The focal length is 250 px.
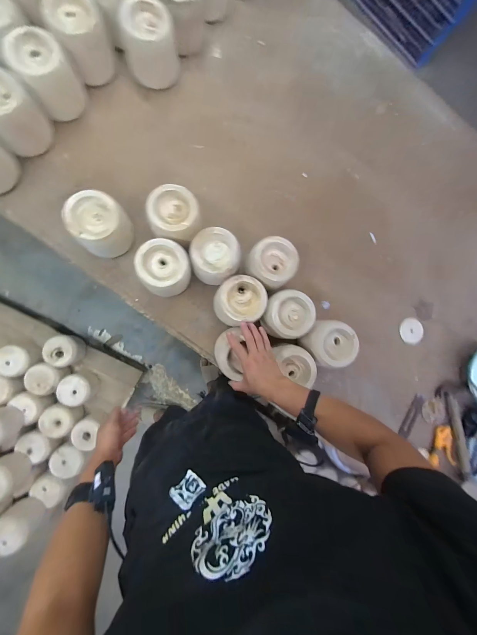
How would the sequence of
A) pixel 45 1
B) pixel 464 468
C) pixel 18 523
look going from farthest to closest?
pixel 18 523 > pixel 464 468 > pixel 45 1

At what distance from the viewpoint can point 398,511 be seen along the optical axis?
0.242m

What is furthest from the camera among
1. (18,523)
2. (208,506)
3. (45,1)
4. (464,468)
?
(18,523)

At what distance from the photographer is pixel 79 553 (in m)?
0.355

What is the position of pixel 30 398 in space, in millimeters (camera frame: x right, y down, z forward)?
(-839, 328, 989)

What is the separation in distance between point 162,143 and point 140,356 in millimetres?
945

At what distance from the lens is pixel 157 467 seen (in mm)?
409

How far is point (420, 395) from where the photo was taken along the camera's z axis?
0.763 meters

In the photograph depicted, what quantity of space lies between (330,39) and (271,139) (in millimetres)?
306

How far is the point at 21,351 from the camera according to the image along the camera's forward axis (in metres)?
1.004

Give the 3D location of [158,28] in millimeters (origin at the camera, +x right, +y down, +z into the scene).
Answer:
(-196, -711, 603)

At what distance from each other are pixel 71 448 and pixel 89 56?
1322 millimetres

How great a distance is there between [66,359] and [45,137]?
2.546ft

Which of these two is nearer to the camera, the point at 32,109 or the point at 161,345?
the point at 32,109

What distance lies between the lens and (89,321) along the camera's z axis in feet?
4.071

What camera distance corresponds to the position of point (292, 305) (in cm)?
65.9

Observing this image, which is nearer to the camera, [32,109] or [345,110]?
[32,109]

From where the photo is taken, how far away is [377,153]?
28.41 inches

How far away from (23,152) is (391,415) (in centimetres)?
125.6

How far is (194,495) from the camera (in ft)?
1.089

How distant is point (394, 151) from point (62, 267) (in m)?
1.436

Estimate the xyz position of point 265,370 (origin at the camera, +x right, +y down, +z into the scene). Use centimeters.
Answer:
(6.1, 12.1, 55.6)

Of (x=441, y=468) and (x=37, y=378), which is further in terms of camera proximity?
(x=37, y=378)
